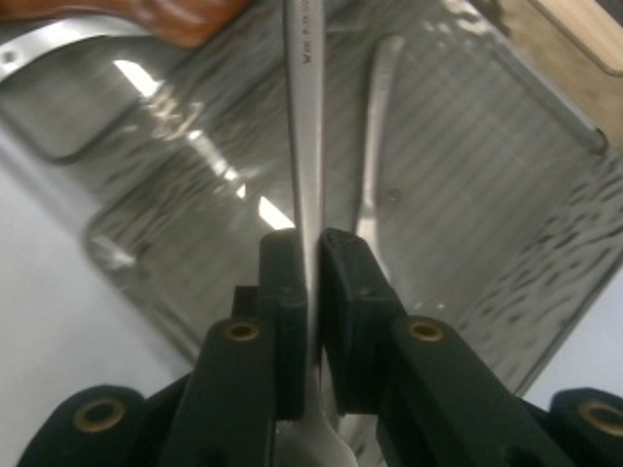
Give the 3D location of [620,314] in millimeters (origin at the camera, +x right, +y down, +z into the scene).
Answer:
(184, 49, 271)

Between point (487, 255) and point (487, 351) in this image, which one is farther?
point (487, 255)

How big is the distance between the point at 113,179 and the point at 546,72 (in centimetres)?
26.0

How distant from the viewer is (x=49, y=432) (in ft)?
0.159

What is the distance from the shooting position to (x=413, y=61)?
26.2 cm

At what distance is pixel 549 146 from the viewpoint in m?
0.272

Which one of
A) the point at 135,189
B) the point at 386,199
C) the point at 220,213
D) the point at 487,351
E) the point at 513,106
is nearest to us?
the point at 135,189

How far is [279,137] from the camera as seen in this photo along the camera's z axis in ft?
0.775

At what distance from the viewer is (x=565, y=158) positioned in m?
0.273

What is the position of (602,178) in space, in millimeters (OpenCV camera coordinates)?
(162, -31, 251)

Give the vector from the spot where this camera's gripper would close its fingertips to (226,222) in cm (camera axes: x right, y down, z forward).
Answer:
(-4.4, -1.4, 11.0)

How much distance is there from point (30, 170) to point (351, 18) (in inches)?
7.86

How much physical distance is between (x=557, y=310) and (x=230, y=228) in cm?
15.4

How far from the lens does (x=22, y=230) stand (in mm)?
201

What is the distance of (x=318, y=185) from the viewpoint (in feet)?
0.302

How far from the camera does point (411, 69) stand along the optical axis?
261 millimetres

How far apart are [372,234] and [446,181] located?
0.057 m

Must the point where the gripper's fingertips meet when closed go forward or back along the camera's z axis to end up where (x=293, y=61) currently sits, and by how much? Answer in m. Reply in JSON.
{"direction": "back", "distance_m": 0.022}

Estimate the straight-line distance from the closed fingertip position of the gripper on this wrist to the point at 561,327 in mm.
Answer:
121

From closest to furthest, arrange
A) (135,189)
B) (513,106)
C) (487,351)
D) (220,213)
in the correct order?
1. (135,189)
2. (487,351)
3. (220,213)
4. (513,106)

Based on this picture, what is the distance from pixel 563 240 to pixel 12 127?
291mm

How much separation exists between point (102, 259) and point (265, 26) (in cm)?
13.8

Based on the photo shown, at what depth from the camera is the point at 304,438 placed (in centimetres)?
9.6

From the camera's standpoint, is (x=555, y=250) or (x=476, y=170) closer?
(x=555, y=250)

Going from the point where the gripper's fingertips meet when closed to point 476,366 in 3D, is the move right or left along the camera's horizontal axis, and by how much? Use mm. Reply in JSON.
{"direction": "right", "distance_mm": 26}

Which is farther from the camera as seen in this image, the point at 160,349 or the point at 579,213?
the point at 579,213

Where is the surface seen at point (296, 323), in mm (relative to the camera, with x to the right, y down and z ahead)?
(-3, 15, 69)
